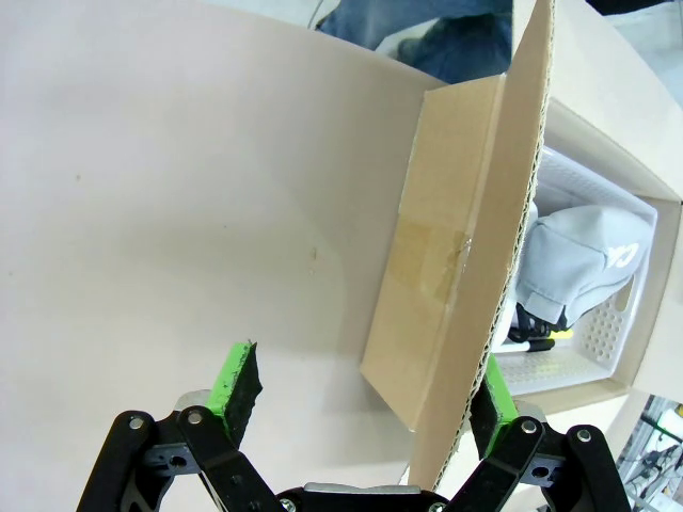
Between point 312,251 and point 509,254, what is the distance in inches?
7.80

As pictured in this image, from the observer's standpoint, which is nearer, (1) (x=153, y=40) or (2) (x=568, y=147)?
(1) (x=153, y=40)

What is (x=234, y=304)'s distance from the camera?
0.960ft

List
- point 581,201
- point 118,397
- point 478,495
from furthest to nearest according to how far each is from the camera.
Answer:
point 581,201 > point 118,397 > point 478,495

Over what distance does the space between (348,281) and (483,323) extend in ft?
0.64

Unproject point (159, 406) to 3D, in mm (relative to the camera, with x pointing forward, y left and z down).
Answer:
(288, 155, 123)

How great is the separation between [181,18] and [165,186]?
127mm

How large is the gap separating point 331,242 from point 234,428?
0.702 feet

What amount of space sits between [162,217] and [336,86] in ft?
0.54

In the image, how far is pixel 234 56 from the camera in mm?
248

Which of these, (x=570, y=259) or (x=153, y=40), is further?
(x=570, y=259)

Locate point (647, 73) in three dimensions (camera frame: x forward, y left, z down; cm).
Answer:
(27.2, -31.1, -19.3)

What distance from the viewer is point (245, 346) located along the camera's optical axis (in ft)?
0.43

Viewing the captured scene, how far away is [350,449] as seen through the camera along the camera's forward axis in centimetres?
36.9

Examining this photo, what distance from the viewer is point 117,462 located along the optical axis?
0.246ft

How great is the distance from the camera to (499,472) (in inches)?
3.06

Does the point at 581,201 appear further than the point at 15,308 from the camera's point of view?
Yes

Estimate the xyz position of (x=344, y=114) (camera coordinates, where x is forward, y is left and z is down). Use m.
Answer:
(0.288, -0.001, -0.115)

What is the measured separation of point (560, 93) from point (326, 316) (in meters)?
0.25

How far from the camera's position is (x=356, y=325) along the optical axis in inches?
13.18

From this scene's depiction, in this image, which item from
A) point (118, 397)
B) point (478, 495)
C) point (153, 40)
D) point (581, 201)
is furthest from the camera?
point (581, 201)

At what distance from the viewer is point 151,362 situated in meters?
0.28

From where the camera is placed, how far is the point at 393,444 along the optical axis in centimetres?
38.8
